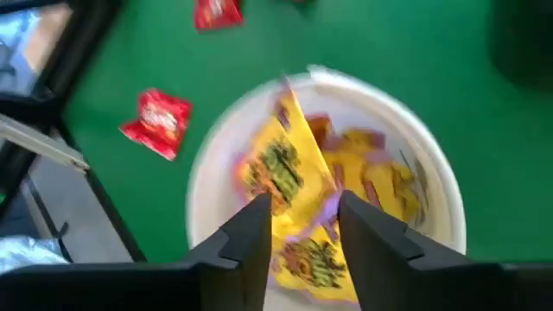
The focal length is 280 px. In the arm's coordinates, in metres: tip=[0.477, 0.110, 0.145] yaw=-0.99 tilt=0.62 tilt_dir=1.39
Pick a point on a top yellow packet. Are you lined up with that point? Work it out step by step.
Top yellow packet: pixel (282, 169)
Where the gripper would land if lowered straight down: (324, 199)
Offset right in the image ≈ -0.022 m
Offset up in the image ≈ 0.013 m
Image right, in the arm's axes = (cos(yaw), sin(yaw)) = (cos(-0.99), sin(-0.99)) = (0.549, -0.836)
Image up, in the arm's axes = (-sin(yaw), cos(yaw)) = (0.836, 0.549)
Move = offset right × image right + offset up × image up = -0.022 × (0.549, -0.836) + 0.013 × (0.836, 0.549) = (-0.001, 0.026) m
New position = tip + move = (0.477, 0.110) + (-0.001, 0.026) = (0.476, 0.136) m
Length of the move = √((-0.001)² + 0.026²) = 0.026 m
Lined up (within 0.02 m)? 0.026 ≥ 0.02, so no
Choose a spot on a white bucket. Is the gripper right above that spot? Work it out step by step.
White bucket: pixel (337, 95)
Where the gripper would land if lowered straight down: (324, 199)
Offset right in the image ≈ 0.000 m
Offset up in the image ≈ 0.053 m
Image right, in the arm's axes = (cos(yaw), sin(yaw)) = (cos(-0.99), sin(-0.99)) = (0.549, -0.836)
Image up, in the arm's axes = (-sin(yaw), cos(yaw)) = (0.836, 0.549)
Move = offset right × image right + offset up × image up = 0.000 × (0.549, -0.836) + 0.053 × (0.836, 0.549) = (0.044, 0.029) m
New position = tip + move = (0.477, 0.110) + (0.044, 0.029) = (0.521, 0.139) m
Length of the move = √(0.044² + 0.029²) = 0.053 m
Lined up (within 0.02 m)? 0.053 ≥ 0.02, so no
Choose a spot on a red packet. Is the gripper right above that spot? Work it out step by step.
Red packet: pixel (156, 130)
Where the gripper would land if lowered straight down: (324, 199)
Offset right in the image ≈ -0.246 m
Offset up in the image ≈ 0.060 m
Image right, in the arm's axes = (cos(yaw), sin(yaw)) = (cos(-0.99), sin(-0.99)) = (0.549, -0.836)
Image up, in the arm's axes = (-sin(yaw), cos(yaw)) = (0.836, 0.549)
Move = offset right × image right + offset up × image up = -0.246 × (0.549, -0.836) + 0.060 × (0.836, 0.549) = (-0.085, 0.239) m
New position = tip + move = (0.477, 0.110) + (-0.085, 0.239) = (0.392, 0.349) m
Length of the move = √((-0.085)² + 0.239²) = 0.254 m
Lined up (within 0.02 m)? 0.254 ≥ 0.02, so no
